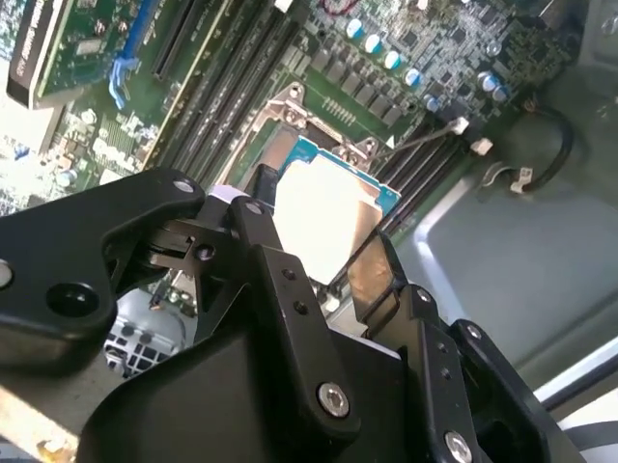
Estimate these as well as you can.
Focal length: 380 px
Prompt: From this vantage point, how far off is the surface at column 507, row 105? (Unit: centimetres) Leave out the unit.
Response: 23

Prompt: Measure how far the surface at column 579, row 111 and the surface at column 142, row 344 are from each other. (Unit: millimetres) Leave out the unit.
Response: 353

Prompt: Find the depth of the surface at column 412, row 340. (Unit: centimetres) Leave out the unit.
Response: 10

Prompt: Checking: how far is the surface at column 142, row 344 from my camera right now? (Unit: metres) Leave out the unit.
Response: 0.33

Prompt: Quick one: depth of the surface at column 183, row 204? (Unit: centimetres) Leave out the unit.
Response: 10

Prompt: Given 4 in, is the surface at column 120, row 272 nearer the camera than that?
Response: Yes.

